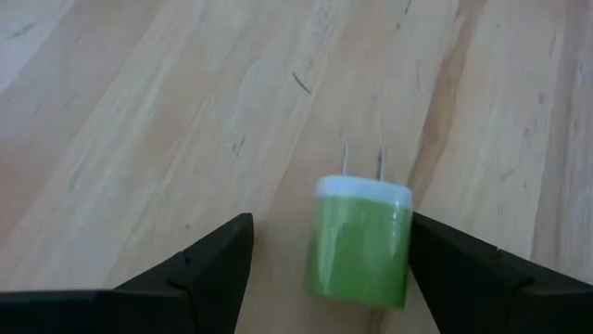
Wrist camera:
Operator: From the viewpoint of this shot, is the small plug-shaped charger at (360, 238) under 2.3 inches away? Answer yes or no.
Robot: no
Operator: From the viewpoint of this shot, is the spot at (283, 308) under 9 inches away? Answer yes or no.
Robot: yes
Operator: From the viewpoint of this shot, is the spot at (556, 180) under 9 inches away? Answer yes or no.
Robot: yes
